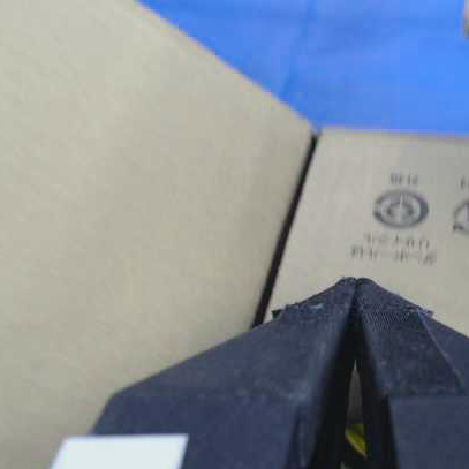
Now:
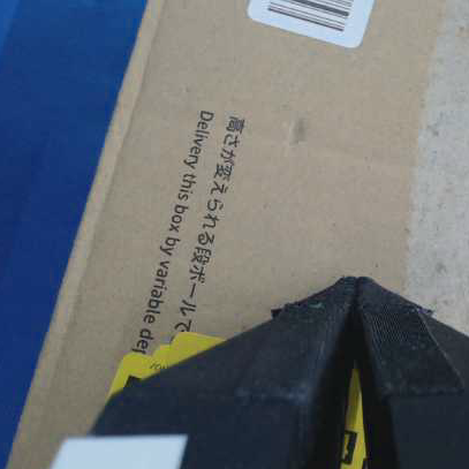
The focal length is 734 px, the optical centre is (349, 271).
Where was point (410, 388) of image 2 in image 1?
on the gripper
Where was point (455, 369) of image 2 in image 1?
on the gripper
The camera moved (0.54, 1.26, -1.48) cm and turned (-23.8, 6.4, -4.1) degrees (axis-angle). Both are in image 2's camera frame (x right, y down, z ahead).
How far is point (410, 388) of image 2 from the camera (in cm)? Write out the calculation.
Match in image 1: it moves with the camera, so can't triangulate
Depth ~ 8.3 cm
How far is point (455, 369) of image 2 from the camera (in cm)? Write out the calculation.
Match in image 1: it moves with the camera, so can't triangulate
Depth ~ 9.1 cm
